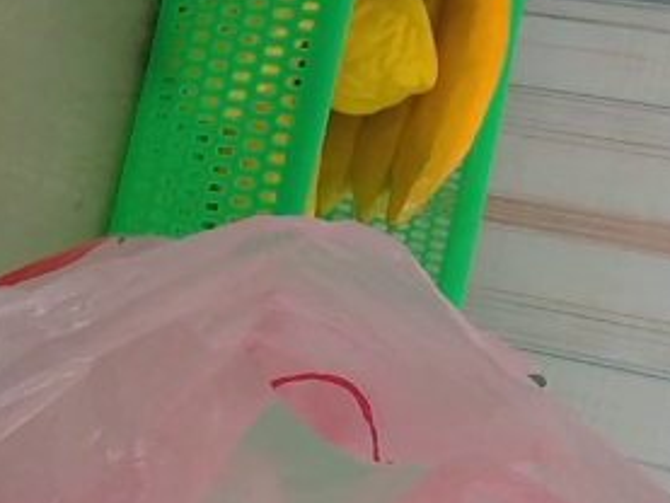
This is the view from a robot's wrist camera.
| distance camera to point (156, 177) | 39.1 cm |
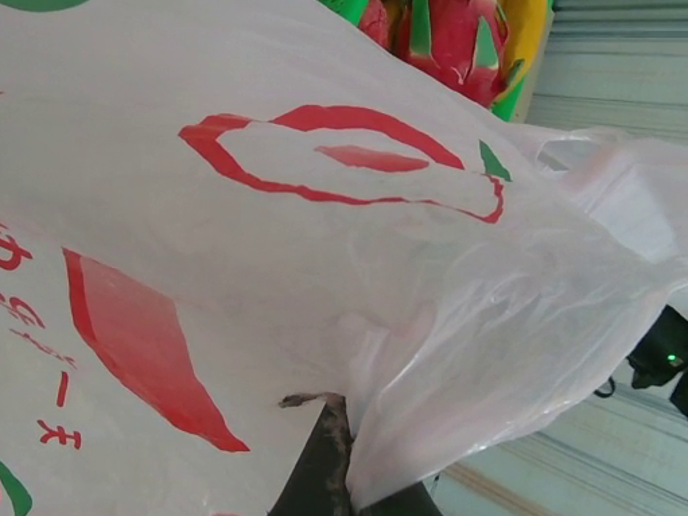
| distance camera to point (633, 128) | 77.4 cm |
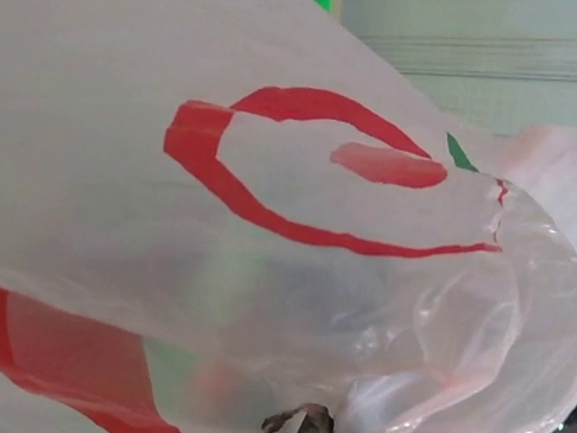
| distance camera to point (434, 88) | 73.6 cm |
